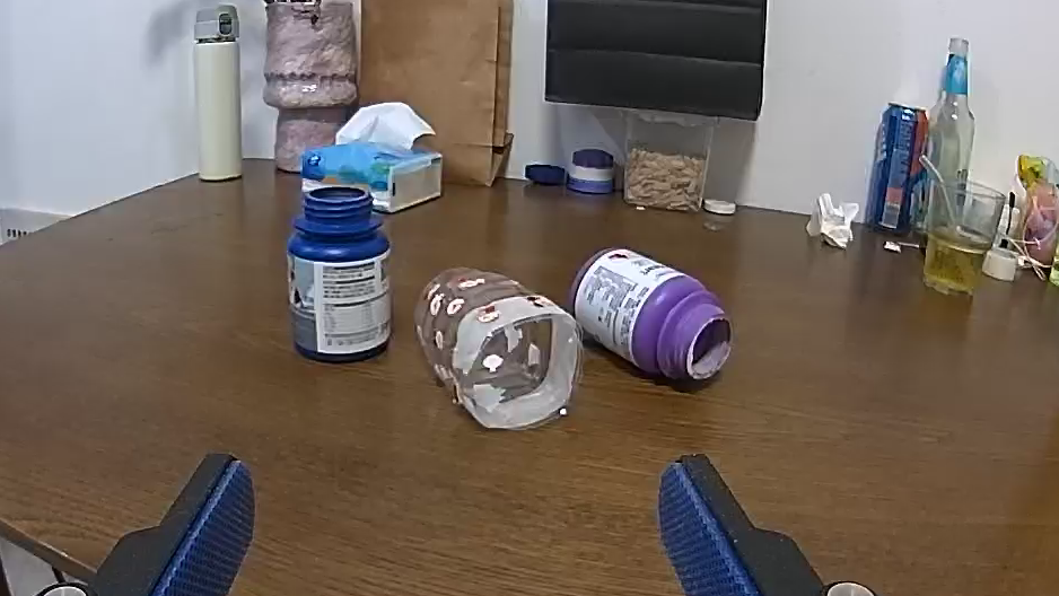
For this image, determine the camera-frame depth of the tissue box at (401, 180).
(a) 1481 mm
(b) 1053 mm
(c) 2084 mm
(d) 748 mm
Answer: d
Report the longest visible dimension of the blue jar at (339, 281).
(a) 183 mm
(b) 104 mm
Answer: b
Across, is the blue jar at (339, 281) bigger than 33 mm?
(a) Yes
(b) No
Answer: a
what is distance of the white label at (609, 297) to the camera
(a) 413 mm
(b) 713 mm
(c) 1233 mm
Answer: a
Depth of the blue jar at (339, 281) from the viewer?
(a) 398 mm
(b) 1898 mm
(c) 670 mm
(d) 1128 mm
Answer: a
